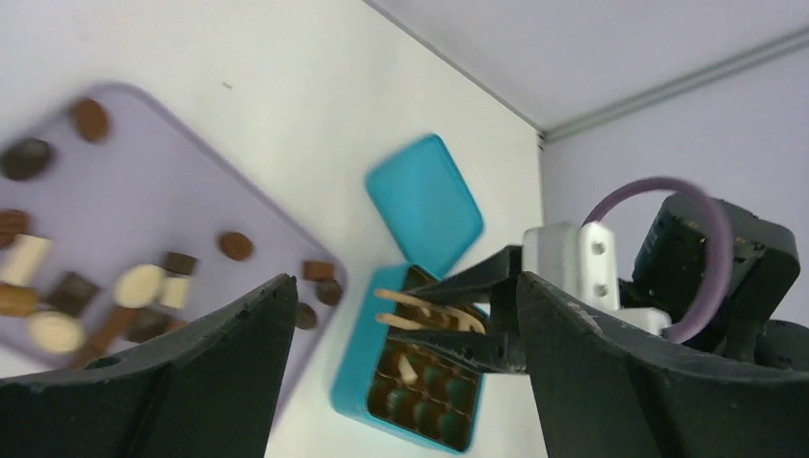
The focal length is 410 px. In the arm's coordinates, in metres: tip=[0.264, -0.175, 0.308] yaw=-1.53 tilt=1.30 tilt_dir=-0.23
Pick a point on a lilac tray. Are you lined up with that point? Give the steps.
Lilac tray: at (138, 196)
Where the gripper would land, going straight down: (170, 329)
Error right in the picture ~ -0.043 m
Error up in the picture ~ 0.112 m
Picture right, in the arm's axes = (cos(yaw), sin(yaw)) = (cos(-1.53), sin(-1.53)) = (0.041, -0.999)
Picture up, in the arm's axes = (-sin(yaw), cos(yaw)) = (0.999, 0.041)
Move = error right * picture right + error up * picture up = -0.043 * (0.041, -0.999) + 0.112 * (0.999, 0.041) = (0.110, 0.048) m
New position = tip + move = (0.264, -0.175) + (0.110, 0.048) = (0.374, -0.127) m
Distance to move = sqrt(0.110**2 + 0.048**2) = 0.120 m
Lined up (within 0.02 m)? 0.120 >= 0.02, so no
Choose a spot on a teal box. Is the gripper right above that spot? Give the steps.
Teal box: at (425, 410)
Where the gripper would land, going straight down: (170, 329)
Error right in the picture ~ 0.266 m
Error up in the picture ~ -0.080 m
Picture right, in the arm's axes = (cos(yaw), sin(yaw)) = (cos(-1.53), sin(-1.53)) = (0.041, -0.999)
Picture up, in the arm's axes = (-sin(yaw), cos(yaw)) = (0.999, 0.041)
Move = error right * picture right + error up * picture up = 0.266 * (0.041, -0.999) + (-0.080) * (0.999, 0.041) = (-0.069, -0.269) m
New position = tip + move = (0.264, -0.175) + (-0.069, -0.269) = (0.195, -0.444) m
Distance to move = sqrt((-0.069)**2 + (-0.269)**2) = 0.278 m
Lined up (within 0.02 m)? 0.278 >= 0.02, so no
